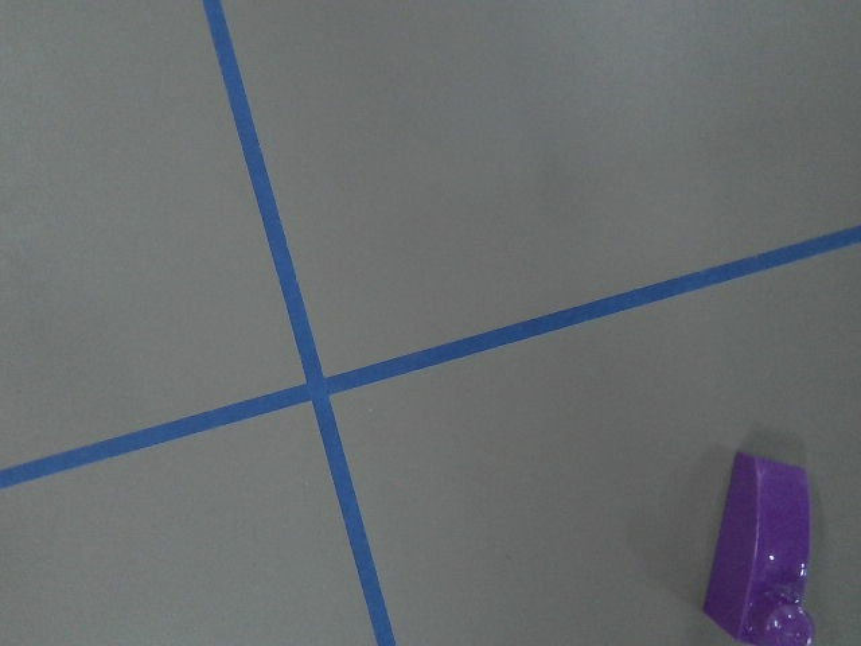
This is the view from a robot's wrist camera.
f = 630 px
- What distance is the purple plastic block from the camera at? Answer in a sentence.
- The purple plastic block is at a depth of 327 millimeters.
